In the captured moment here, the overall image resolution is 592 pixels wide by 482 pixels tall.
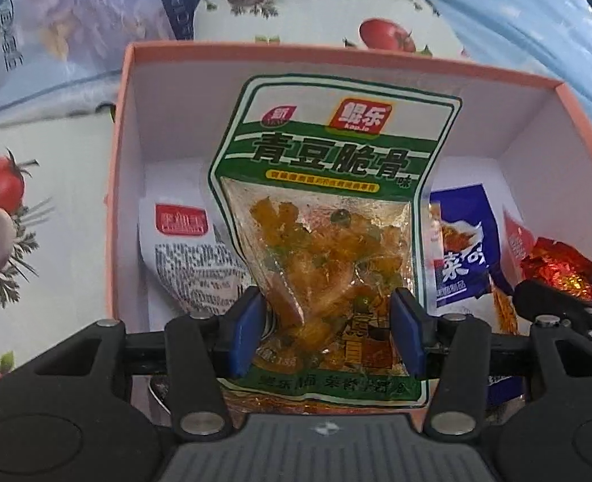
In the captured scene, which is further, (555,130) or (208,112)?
(555,130)

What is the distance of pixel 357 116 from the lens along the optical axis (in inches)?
5.78

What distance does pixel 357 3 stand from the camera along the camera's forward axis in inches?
17.22

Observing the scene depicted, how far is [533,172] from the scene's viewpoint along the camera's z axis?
343 millimetres

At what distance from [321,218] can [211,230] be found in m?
0.127

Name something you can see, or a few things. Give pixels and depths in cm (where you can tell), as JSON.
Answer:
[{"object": "crumpled clear plastic bag", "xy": [102, 11]}, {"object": "green pouch", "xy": [335, 204], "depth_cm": 16.1}]

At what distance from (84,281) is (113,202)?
4.83 inches

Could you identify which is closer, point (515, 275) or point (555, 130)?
point (515, 275)

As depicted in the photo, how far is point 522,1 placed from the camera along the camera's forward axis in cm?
56.3

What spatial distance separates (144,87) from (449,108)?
0.178 metres

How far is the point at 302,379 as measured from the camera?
145 mm

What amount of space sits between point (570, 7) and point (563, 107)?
0.597m

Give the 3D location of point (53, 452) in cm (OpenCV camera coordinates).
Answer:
(-3.8, 3.3, 5.2)

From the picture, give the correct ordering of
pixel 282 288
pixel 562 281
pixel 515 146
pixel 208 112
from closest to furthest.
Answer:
pixel 282 288, pixel 562 281, pixel 208 112, pixel 515 146

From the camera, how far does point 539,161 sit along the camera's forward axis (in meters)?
0.334

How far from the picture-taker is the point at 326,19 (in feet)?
1.359

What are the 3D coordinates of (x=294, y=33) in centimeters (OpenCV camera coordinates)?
(-0.4, -20.8, 39.6)

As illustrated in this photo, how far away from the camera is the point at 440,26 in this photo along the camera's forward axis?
1.491ft
